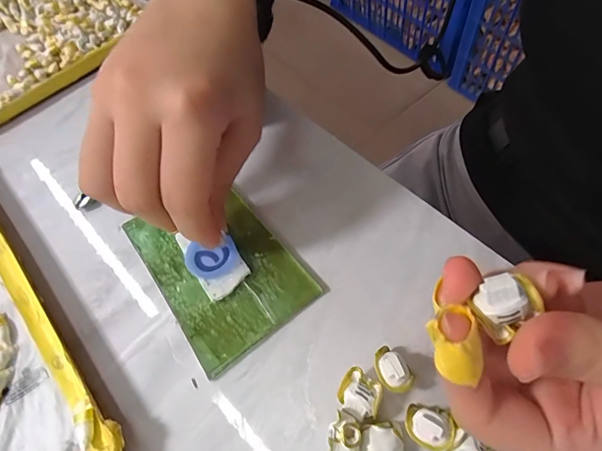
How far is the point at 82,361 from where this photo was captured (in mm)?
202

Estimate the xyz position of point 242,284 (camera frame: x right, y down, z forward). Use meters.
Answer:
(-0.030, 0.031, 0.211)

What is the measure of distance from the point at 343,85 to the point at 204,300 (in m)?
1.10

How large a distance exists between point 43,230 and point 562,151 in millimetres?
374

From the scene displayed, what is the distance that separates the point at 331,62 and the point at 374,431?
112.7 centimetres

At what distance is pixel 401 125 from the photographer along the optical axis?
1194mm

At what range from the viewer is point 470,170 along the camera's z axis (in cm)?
38.2

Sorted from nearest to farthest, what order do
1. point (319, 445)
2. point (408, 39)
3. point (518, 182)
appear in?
1. point (319, 445)
2. point (518, 182)
3. point (408, 39)

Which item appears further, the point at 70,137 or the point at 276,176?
the point at 70,137

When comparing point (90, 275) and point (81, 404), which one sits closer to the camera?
point (81, 404)

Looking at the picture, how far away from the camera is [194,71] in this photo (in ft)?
0.51

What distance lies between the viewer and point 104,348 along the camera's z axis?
20.6 centimetres

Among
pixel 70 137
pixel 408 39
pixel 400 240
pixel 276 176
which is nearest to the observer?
pixel 400 240

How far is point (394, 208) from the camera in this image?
0.759 feet

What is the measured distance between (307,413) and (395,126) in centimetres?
111.5

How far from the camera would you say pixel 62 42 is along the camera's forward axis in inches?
12.30

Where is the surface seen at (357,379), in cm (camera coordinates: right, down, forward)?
(2.6, 7.0, 17.8)

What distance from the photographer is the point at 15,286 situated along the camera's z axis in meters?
0.22

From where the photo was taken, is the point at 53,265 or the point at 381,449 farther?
the point at 53,265

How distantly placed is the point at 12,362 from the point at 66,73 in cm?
20.5

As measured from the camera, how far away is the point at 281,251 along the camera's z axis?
0.725 feet

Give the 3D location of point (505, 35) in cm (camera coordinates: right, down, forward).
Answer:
(55.5, -51.3, 104.2)

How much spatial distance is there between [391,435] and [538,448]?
0.190 feet
